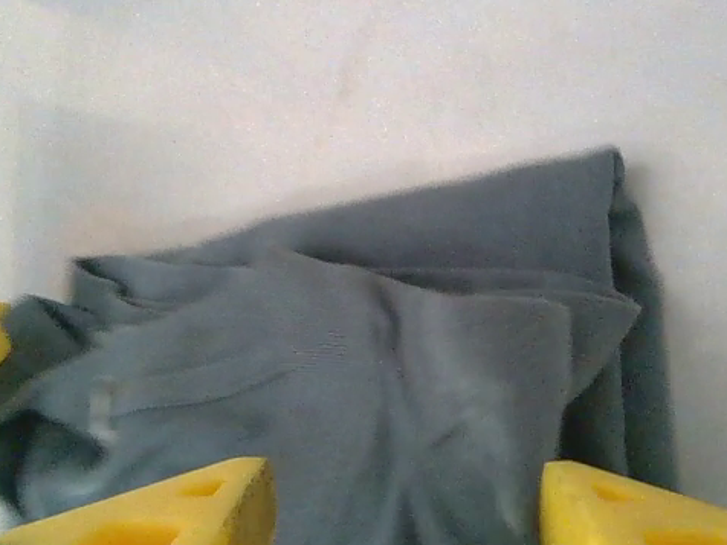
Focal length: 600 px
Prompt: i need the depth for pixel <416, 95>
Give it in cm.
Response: Maybe 17.9 cm.

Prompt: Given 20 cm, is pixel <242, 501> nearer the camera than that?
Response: Yes.

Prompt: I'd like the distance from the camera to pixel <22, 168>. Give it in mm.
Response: Somewhere near 370 mm.

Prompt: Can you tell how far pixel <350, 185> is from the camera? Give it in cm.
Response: I'd say 19.6 cm.

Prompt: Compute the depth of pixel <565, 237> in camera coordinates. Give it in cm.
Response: The camera is 14.0 cm from pixel <565, 237>.

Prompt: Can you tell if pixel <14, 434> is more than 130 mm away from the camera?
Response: Yes.

